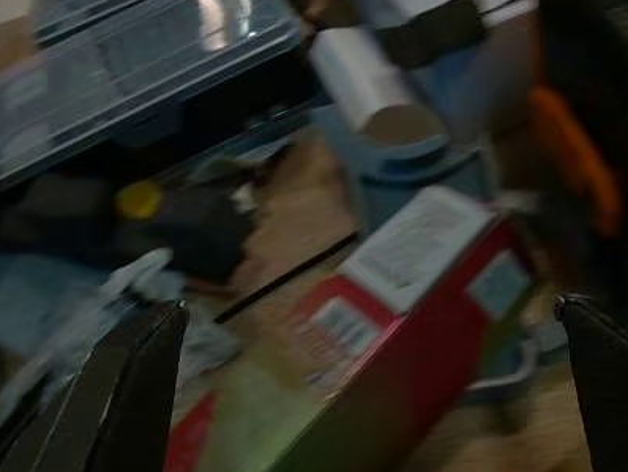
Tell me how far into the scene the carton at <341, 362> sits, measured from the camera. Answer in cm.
I'd say 15.5 cm.

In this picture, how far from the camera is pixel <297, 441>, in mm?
Depth: 147 mm.

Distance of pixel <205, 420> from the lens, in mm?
About 162 mm.

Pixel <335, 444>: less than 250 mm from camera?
Yep.

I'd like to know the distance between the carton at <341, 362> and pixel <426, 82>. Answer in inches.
About 4.4 in.

